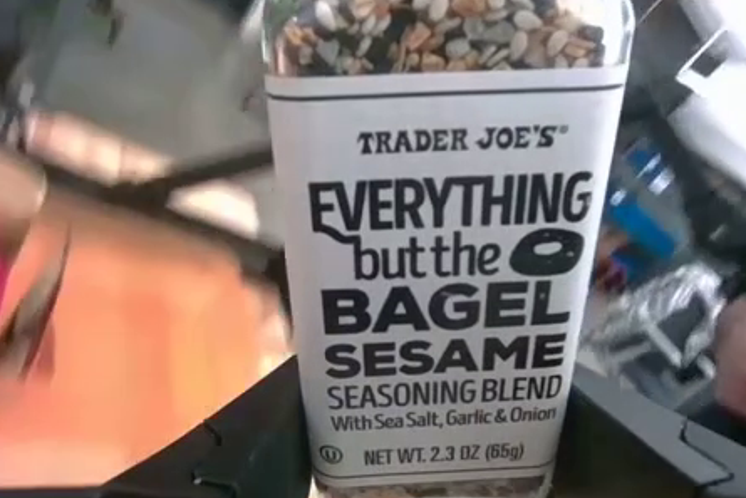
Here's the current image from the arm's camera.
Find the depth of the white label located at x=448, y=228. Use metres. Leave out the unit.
0.07

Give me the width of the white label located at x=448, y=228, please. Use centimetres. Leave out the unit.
4

